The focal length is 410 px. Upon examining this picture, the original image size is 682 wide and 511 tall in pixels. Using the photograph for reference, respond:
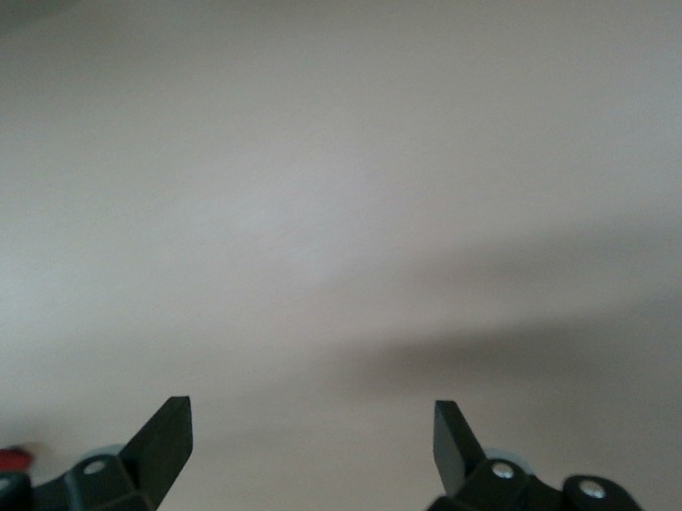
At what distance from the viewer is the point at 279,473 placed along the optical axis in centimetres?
32.2

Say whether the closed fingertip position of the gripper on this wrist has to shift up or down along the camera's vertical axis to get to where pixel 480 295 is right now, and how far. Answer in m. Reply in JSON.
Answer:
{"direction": "up", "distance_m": 0.033}

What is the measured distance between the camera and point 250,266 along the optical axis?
0.312 m

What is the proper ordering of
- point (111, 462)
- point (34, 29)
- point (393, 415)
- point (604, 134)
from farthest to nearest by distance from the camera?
1. point (34, 29)
2. point (393, 415)
3. point (604, 134)
4. point (111, 462)

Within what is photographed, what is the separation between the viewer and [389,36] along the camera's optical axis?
28.1 cm

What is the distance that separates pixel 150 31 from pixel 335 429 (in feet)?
1.097

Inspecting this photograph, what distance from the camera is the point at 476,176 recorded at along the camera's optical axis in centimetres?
27.8

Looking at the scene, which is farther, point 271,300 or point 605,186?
point 271,300

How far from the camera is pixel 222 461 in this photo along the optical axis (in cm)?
33.1

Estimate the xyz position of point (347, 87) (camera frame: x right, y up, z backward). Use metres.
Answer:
(0.003, 0.119, -0.288)

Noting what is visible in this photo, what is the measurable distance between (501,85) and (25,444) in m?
0.489

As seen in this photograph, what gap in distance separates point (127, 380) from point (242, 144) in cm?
21.7

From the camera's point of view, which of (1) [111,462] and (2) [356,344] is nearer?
(1) [111,462]

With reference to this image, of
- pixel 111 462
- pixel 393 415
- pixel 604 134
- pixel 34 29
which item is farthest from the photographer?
pixel 34 29

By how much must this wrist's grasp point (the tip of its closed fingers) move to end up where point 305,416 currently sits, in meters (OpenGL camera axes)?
(-0.019, -0.062, -0.150)

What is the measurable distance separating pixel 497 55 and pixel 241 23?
0.182m

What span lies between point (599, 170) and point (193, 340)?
31.6cm

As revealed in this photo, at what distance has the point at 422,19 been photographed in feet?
0.905

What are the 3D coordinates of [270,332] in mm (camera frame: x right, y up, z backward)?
(-56, -58, -314)

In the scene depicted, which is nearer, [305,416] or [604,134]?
[604,134]

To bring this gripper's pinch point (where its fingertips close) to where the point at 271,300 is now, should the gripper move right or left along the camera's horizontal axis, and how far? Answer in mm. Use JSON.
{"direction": "left", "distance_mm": 44}

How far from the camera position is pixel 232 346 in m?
0.321

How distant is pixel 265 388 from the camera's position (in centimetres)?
31.8

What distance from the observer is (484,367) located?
0.942 ft

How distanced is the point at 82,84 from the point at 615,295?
42.4cm

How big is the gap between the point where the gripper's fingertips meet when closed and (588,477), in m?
0.096

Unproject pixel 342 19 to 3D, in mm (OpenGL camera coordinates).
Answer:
(-1, 166, -285)
